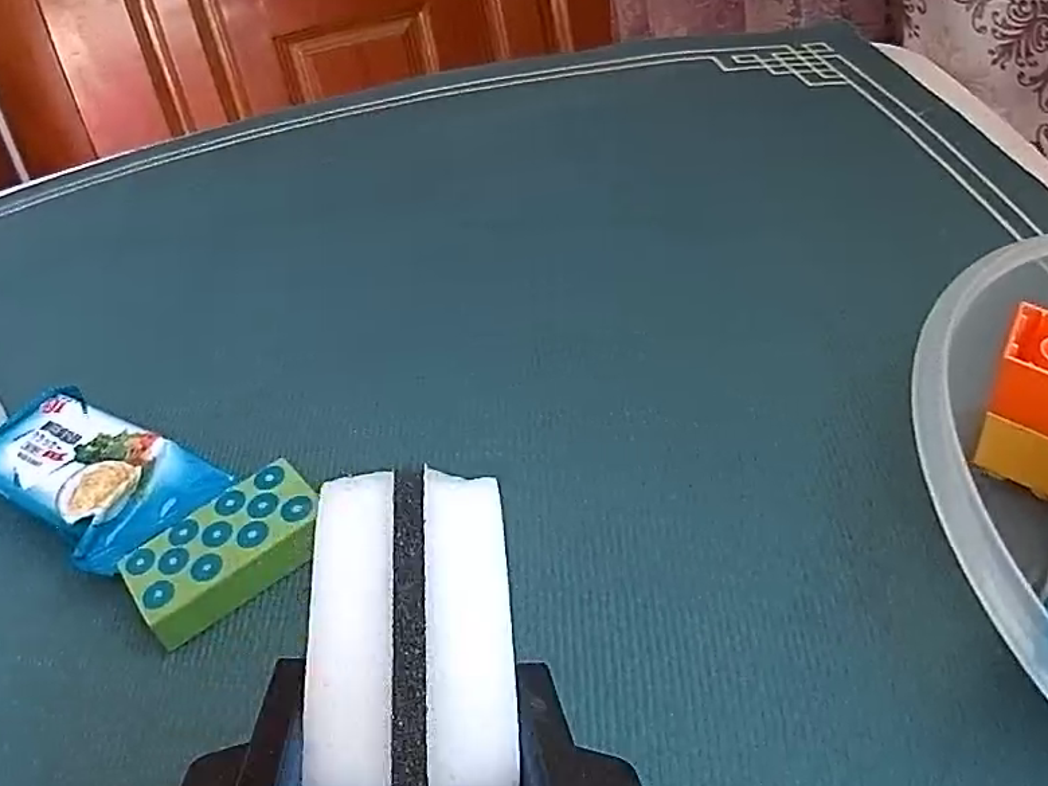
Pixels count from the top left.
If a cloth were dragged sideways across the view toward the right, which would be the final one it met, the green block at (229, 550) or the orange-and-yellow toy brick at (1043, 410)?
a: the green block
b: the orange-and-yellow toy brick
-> b
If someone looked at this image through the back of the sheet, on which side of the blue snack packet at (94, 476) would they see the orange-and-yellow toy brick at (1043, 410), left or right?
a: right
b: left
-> b
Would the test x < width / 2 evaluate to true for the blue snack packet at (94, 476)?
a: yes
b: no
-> a
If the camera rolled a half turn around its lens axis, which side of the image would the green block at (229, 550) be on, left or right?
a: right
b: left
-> a
